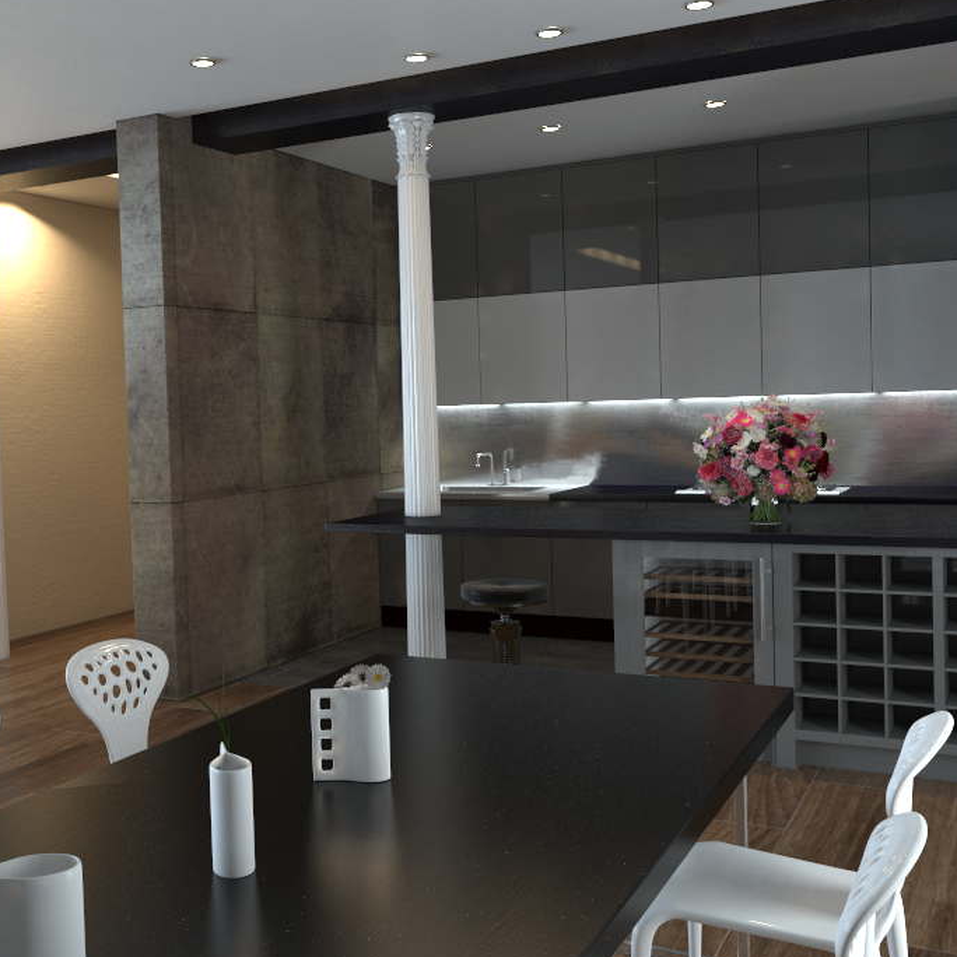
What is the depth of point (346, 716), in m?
2.496
